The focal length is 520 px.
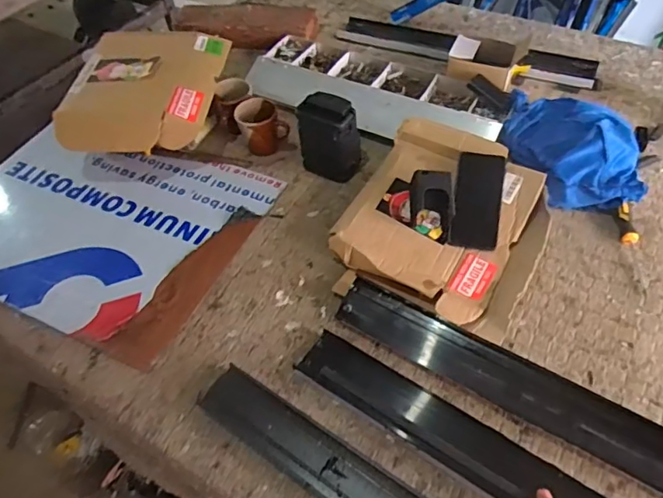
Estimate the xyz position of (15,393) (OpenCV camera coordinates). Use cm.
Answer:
(-89.6, 40.8, 152.2)

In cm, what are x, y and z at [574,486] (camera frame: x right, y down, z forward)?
(27.7, 27.0, 59.0)

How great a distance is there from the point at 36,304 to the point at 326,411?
49.2cm

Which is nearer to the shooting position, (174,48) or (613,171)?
(613,171)

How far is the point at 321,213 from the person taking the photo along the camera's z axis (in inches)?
36.00

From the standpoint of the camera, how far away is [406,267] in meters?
0.778

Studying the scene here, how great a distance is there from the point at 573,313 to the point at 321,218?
1.410 ft

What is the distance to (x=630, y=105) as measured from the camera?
1018mm

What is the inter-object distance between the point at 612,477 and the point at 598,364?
14.5 cm

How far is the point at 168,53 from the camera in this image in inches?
40.30

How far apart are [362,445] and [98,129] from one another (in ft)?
2.522

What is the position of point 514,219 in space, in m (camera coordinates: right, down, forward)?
(0.293, -0.047, 0.820)

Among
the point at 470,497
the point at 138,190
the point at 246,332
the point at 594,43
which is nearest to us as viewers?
the point at 470,497

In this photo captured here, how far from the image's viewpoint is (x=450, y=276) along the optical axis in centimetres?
77.8

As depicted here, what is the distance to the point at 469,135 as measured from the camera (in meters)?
0.903

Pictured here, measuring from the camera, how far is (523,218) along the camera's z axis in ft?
2.684

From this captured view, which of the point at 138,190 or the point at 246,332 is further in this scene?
the point at 138,190

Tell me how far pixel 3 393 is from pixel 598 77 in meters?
1.737

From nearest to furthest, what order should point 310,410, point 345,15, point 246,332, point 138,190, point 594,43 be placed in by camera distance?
point 310,410 < point 246,332 < point 138,190 < point 594,43 < point 345,15

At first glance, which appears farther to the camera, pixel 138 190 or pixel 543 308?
pixel 138 190

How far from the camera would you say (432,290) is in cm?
75.8

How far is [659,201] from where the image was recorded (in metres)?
0.858

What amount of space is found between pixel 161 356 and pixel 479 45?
0.858m
